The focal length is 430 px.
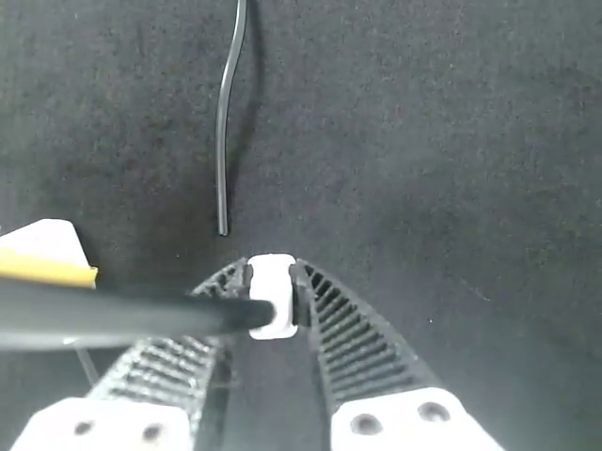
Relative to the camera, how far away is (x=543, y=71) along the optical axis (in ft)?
0.701

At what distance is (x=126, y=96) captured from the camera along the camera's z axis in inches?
8.46

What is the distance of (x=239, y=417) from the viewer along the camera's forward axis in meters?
0.201

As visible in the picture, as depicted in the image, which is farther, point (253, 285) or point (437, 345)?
point (437, 345)

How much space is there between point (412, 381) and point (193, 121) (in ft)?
0.555

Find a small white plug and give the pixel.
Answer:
(272, 299)

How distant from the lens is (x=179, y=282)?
0.679 feet

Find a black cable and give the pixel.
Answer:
[112, 318]

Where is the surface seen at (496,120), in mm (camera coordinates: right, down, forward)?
(99, -49, 212)

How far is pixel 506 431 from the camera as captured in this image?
0.200 m

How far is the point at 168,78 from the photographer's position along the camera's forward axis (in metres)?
0.215

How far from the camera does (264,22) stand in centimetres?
21.7

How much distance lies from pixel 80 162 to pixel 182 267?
0.073m

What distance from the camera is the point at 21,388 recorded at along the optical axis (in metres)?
0.204

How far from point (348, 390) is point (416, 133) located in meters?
0.157

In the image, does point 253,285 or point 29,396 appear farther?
point 29,396

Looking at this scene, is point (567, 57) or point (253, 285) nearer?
point (253, 285)

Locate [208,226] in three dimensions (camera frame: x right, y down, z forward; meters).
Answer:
(-0.043, 0.004, 0.209)

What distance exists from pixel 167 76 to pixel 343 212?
0.366ft
